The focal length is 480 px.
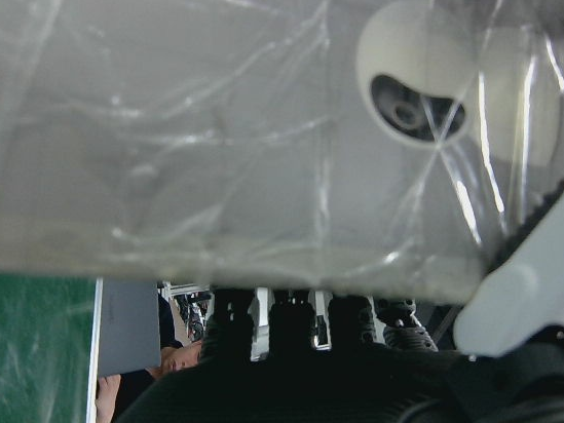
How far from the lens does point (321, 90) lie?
0.460ft

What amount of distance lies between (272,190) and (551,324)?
0.080 m

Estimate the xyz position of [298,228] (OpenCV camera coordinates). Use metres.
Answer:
(0.005, 0.005, 0.133)

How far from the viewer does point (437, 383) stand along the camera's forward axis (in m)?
0.129

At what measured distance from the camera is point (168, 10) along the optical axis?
137mm

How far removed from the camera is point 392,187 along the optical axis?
0.138 metres

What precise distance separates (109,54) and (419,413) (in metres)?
0.126

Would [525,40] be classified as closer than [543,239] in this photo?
No

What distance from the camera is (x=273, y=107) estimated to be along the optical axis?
5.42 inches

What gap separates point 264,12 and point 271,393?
110 millimetres

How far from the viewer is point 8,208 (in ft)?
0.405

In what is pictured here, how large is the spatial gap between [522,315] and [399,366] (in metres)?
0.039

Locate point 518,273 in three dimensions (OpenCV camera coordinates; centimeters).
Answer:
(6.2, 1.6, 12.3)

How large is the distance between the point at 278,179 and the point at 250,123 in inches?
0.70

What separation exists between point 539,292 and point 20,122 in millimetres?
141

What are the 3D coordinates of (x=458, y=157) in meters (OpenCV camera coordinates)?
(0.053, -0.016, 0.142)

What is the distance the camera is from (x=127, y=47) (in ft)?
0.438

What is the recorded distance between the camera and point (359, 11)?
0.481ft

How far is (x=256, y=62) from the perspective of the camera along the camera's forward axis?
0.139m
